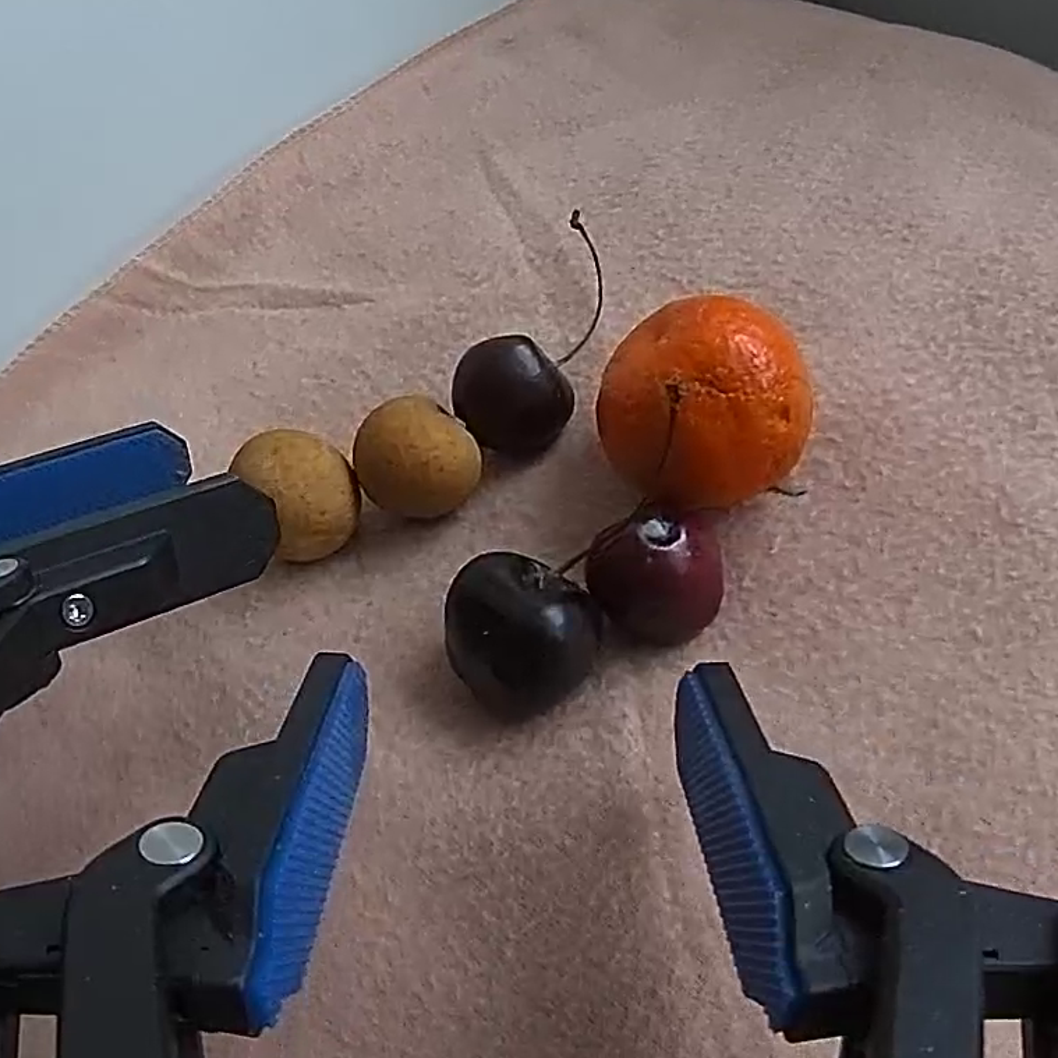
[request] I'm wondering whether the tangerine located at (703, 410) is less wide than 0.9 inches. Answer yes or no.
[reply] No
[request] Let me check the distance from the tangerine located at (703, 410) to the tan fruit located at (300, 473). Give it in inches. Tell me briefly.
[reply] My estimate is 3.1 inches.
[request] I'd like to know which is nearer the camera: the tangerine located at (703, 410) or the tan fruit located at (300, 473). Tell me briefly.
[reply] The nearer one is the tangerine.
